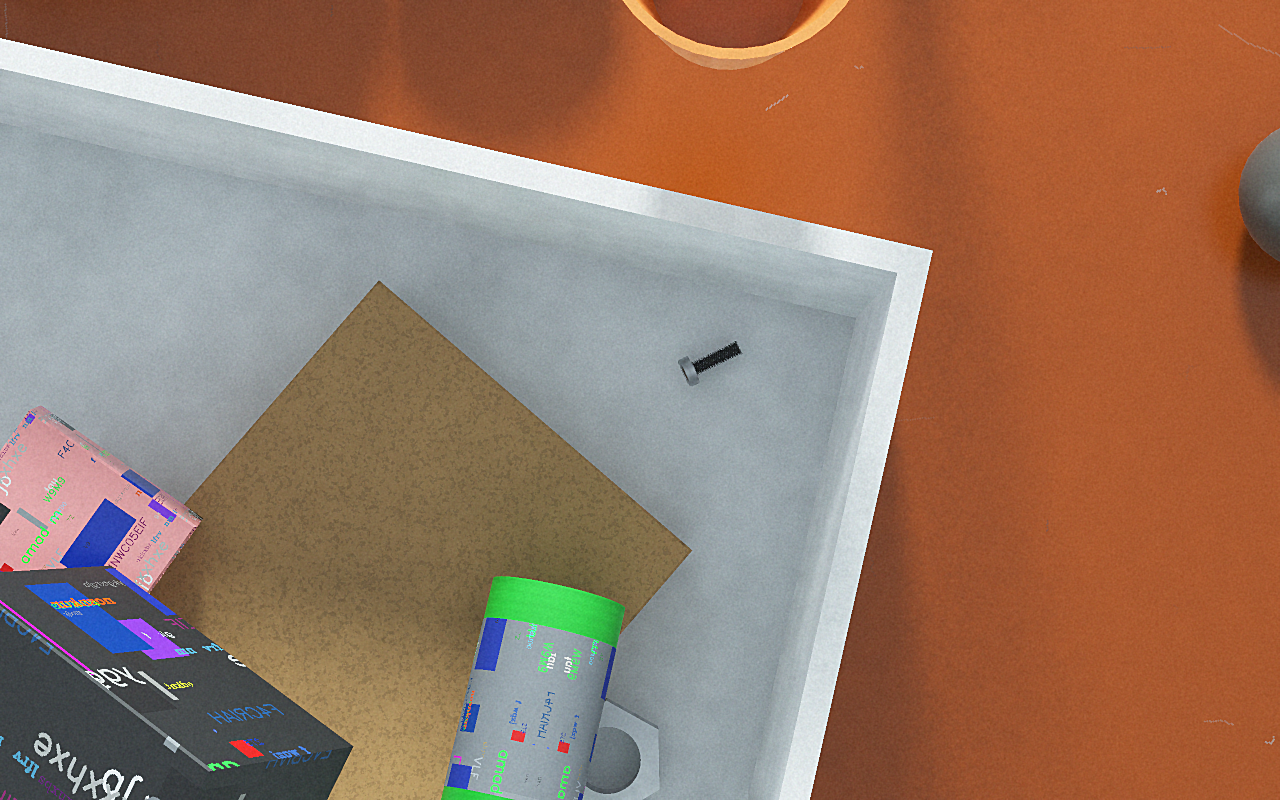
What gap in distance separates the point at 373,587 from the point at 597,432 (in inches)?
4.31

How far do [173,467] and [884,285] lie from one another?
295mm

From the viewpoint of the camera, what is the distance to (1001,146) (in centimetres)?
103.9

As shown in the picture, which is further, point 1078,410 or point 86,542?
point 1078,410

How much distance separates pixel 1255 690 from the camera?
1027 mm

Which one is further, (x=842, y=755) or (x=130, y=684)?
(x=842, y=755)

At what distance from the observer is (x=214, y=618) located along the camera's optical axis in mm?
982

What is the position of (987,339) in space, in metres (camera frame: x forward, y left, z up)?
(1.035, -0.134, 0.023)

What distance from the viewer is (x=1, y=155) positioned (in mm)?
1036

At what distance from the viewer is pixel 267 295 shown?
3.389 feet

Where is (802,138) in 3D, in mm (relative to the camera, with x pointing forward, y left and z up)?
(1039, -63, 101)

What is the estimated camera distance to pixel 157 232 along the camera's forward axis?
3.393 feet

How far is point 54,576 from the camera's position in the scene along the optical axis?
35.78 inches

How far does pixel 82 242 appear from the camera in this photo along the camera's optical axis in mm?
1034

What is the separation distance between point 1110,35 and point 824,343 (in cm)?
16.4

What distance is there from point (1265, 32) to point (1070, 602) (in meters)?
0.23

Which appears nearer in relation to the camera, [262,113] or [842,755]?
[262,113]
